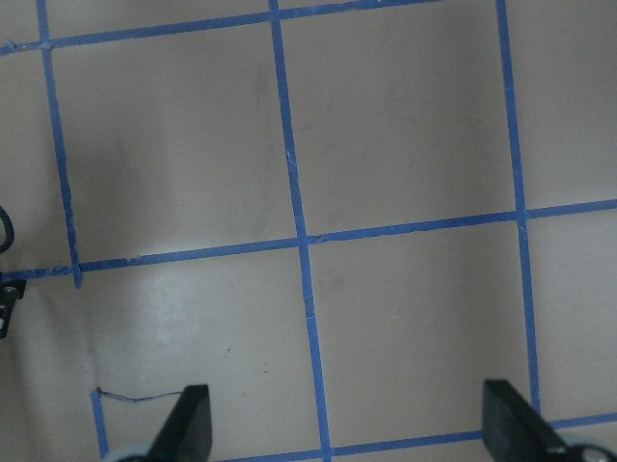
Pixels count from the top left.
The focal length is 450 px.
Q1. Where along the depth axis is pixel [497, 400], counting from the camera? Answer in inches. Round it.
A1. Close to 5in.

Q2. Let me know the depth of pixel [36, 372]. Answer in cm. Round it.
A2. Maybe 49cm.

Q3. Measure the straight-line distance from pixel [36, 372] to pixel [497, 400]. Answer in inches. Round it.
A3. approx 20in

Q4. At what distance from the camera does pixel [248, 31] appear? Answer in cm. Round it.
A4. Pixel [248, 31] sits about 47cm away.

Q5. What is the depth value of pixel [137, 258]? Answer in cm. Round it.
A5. 49cm from the camera.

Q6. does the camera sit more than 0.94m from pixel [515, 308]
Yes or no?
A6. No

